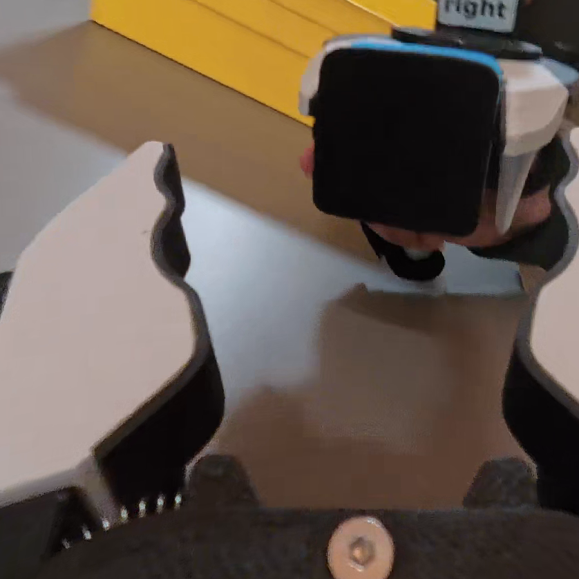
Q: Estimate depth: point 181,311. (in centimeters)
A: 8.5 cm
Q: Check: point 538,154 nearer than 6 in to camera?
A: No
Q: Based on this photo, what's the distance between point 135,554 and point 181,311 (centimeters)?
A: 3.3 cm
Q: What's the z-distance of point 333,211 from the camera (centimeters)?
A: 16.7 cm
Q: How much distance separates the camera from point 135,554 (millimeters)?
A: 59 mm
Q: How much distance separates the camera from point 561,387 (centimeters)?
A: 6.8 cm
